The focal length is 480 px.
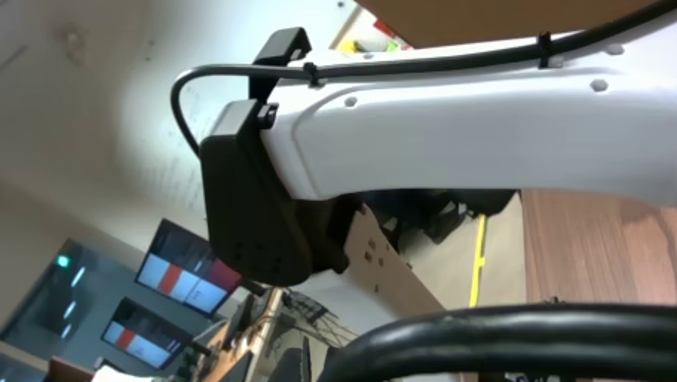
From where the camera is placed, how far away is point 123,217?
3.635 meters

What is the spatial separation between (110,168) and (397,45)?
2258mm

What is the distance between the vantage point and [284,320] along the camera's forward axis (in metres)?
1.667

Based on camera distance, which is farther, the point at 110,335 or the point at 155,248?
the point at 110,335

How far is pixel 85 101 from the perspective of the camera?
300.1cm

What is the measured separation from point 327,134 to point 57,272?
423.1 cm

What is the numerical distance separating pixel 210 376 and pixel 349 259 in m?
1.851

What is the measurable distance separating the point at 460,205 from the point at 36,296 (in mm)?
3270

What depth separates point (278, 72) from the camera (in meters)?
0.221

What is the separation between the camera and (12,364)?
346.0cm

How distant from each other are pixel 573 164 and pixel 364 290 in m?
0.160

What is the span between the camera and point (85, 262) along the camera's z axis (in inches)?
151.73

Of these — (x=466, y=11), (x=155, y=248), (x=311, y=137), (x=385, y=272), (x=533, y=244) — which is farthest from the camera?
(x=155, y=248)

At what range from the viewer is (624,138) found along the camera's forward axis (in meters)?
0.173

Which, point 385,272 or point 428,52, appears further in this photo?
point 385,272

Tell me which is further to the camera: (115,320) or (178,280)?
(115,320)

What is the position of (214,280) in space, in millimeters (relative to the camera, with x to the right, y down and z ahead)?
(-444, 319, 1707)

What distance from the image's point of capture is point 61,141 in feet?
10.605

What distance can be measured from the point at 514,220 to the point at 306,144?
2065mm

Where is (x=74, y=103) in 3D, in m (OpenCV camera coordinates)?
(-1.688, -0.561, 3.017)

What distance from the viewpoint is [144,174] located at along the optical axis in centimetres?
335.3

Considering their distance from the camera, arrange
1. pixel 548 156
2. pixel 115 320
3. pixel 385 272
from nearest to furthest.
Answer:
pixel 548 156 < pixel 385 272 < pixel 115 320

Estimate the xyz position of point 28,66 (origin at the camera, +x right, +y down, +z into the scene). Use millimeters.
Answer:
(-1887, -760, 2855)
